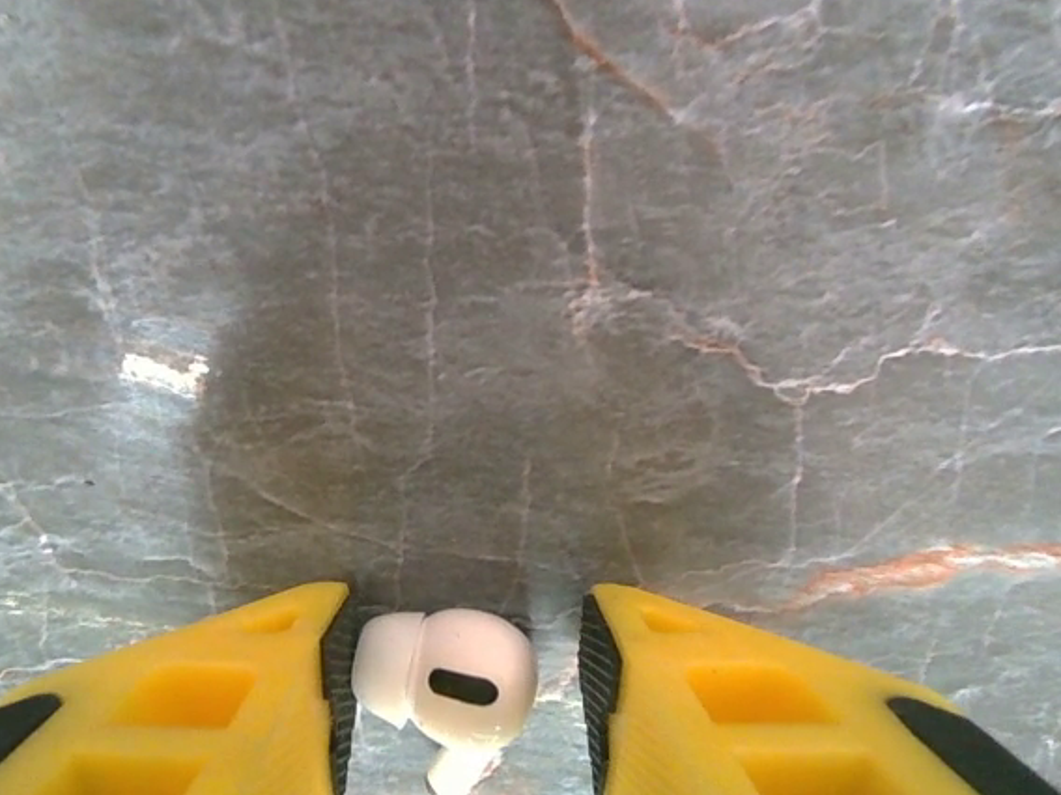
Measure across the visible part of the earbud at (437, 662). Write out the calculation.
Physical size ≈ 1.9 cm
Endpoints: (398, 615), (504, 745)
Size in pixels = √((504 - 398)² + (745 - 615)²) = 168 px
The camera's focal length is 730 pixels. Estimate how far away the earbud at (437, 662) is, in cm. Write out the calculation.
Depth = focal length × physical size / size in pixels = 730 × 1.9 / 168 = 8.3 cm
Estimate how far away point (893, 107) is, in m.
0.07
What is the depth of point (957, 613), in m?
0.09
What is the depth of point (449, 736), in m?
0.08
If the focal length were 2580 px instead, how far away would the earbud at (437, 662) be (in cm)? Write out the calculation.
Depth = focal length × physical size / size in pixels = 2580 × 1.9 / 168 = 29.2 cm
